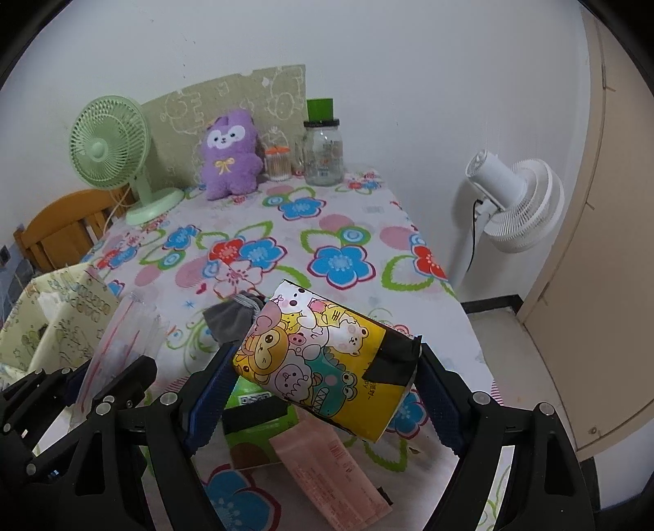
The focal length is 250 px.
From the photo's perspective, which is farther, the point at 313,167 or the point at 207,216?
the point at 313,167

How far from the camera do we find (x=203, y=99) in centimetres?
45.0

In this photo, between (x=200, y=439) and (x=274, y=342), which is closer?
(x=200, y=439)

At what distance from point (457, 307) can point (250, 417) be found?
0.225 meters

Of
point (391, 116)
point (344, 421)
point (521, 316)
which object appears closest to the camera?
point (344, 421)

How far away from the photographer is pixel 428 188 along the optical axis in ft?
2.172

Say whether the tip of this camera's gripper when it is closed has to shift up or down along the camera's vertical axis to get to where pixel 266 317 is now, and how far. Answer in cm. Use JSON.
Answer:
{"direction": "up", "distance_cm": 2.0}

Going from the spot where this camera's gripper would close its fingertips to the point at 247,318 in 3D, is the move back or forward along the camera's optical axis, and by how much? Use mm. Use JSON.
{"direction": "forward", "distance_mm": 77}

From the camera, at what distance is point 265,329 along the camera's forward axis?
10.7 centimetres

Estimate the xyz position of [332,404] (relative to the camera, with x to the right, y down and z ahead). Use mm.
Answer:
(3, 48, 88)

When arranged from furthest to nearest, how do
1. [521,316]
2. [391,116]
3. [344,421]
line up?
[521,316], [391,116], [344,421]

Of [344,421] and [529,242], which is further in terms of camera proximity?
[529,242]

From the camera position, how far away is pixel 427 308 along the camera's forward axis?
0.812 ft

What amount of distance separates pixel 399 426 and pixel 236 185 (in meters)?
0.505

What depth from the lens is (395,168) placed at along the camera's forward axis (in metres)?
0.621

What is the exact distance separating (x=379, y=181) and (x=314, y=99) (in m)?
0.225

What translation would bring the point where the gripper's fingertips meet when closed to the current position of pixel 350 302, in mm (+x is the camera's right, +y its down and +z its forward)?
(26, -13, 129)

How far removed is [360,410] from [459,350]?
16.5 cm

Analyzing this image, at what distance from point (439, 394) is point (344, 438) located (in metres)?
0.113

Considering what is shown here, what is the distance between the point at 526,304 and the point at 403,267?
117.6 centimetres

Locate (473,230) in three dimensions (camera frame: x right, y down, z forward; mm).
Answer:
(398, -134, 583)

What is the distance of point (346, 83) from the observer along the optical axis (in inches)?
18.27

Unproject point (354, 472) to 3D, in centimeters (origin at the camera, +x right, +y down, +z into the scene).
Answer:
(1.9, 12.3, 12.6)

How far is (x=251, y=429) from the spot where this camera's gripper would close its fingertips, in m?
0.080

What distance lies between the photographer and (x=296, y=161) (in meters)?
0.576

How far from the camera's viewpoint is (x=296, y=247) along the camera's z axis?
0.337m

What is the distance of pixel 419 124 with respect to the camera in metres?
0.534
